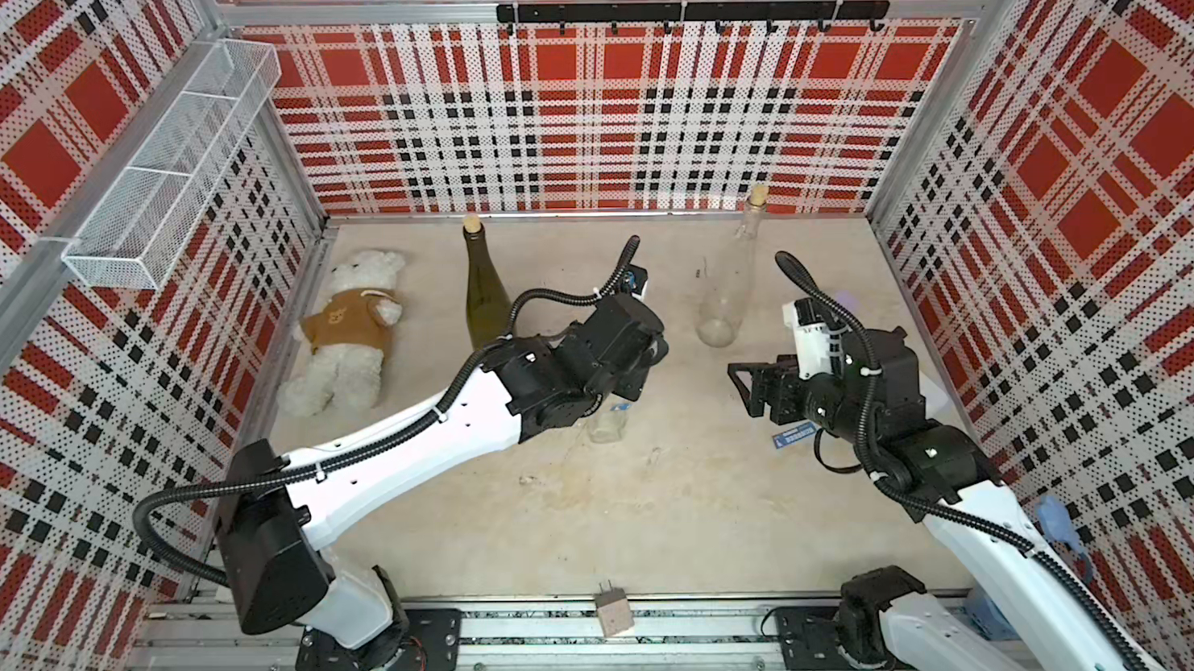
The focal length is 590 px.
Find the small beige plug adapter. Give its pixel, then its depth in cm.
(615, 614), 75.3 cm
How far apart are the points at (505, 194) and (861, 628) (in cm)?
95.4
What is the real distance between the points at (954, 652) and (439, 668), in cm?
56.7
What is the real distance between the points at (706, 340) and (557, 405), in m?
0.594
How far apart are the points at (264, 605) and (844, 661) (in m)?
0.681
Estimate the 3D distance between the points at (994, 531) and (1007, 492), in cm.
4.6
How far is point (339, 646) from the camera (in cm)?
61.2
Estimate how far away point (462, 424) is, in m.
0.477
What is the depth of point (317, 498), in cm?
42.3
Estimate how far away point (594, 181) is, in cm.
124.5
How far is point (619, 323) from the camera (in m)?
0.535
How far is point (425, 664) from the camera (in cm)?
73.0
